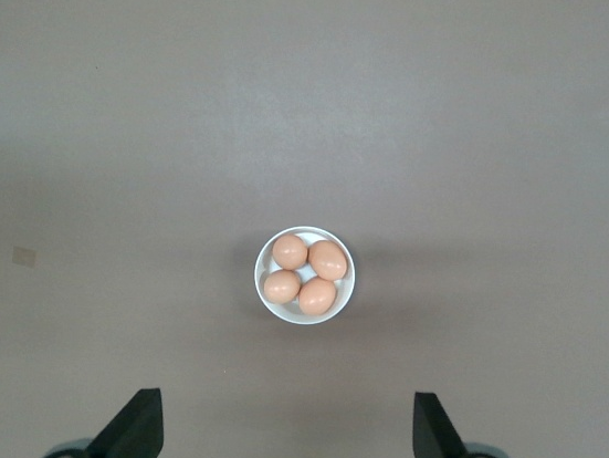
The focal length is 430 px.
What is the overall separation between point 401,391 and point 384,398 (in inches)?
1.03

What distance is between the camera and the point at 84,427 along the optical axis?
0.594 metres

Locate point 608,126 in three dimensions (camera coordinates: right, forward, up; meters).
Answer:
(0.375, 0.514, 0.126)

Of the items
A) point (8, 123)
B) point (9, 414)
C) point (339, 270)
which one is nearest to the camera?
point (339, 270)

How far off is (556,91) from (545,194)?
0.125 meters

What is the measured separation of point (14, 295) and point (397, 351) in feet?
1.687

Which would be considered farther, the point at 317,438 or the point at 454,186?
the point at 317,438

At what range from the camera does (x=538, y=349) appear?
550 millimetres

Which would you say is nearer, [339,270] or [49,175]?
[339,270]

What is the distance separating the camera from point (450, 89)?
20.40 inches

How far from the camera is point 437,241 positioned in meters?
0.541

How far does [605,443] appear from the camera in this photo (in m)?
0.560

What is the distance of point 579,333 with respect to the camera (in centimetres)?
54.5

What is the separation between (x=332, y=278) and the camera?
0.506 meters

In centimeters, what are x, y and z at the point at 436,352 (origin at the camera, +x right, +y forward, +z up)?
(17.6, 55.7, -16.5)

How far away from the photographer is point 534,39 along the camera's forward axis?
0.507m

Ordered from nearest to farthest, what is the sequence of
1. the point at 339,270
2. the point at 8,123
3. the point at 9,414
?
the point at 339,270
the point at 8,123
the point at 9,414

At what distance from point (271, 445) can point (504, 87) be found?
55.9 centimetres

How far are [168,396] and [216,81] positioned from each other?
0.420 meters

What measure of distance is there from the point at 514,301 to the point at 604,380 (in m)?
0.169

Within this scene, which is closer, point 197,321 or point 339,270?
point 339,270

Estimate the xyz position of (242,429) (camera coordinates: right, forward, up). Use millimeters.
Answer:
(-86, 585, -279)

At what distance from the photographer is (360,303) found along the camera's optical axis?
55.5 centimetres
